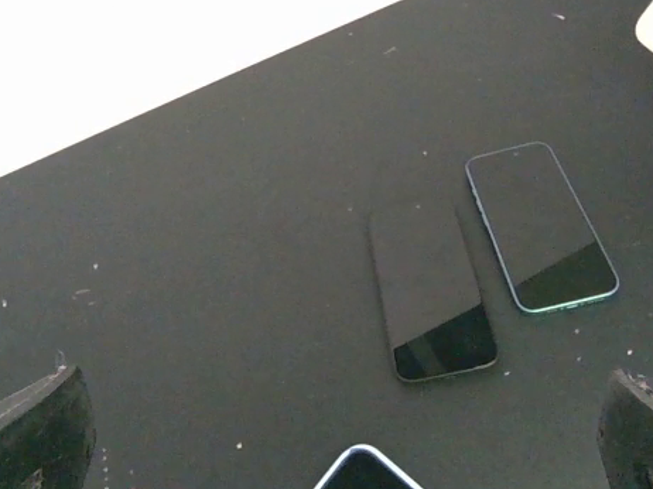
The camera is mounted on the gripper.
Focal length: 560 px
Quick check: is the glossy dark phone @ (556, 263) left or right of the hand in the frame? Answer in JSON. Answer: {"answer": "right"}
Would a 50 centimetres forward shift leave the gripper's fingertips beyond the glossy dark phone? Answer in JSON. Answer: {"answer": true}
